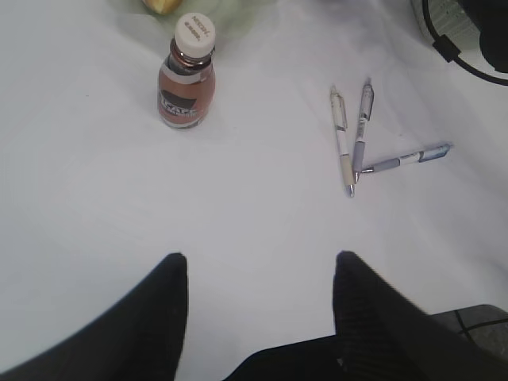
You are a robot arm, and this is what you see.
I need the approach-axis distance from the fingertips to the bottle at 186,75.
25.5 cm

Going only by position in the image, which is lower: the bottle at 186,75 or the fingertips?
The fingertips

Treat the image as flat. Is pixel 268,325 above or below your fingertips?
Below

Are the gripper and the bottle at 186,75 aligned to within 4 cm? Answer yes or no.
No

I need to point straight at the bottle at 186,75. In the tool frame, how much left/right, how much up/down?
6.4 cm left, 3.4 cm up

